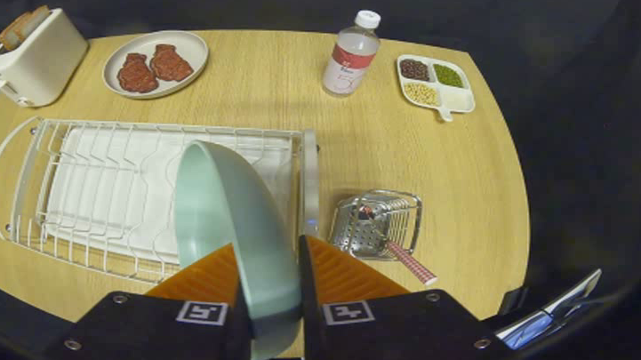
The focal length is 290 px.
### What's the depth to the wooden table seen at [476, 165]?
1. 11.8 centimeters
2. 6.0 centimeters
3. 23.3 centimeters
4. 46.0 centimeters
4.

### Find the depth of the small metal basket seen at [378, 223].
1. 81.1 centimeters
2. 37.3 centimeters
2.

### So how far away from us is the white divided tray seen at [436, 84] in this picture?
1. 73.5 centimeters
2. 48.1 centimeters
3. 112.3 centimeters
2.

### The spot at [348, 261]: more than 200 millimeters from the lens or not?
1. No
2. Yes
1.

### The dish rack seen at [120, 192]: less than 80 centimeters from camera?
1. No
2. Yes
2.

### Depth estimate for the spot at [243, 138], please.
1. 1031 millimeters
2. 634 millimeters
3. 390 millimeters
3.

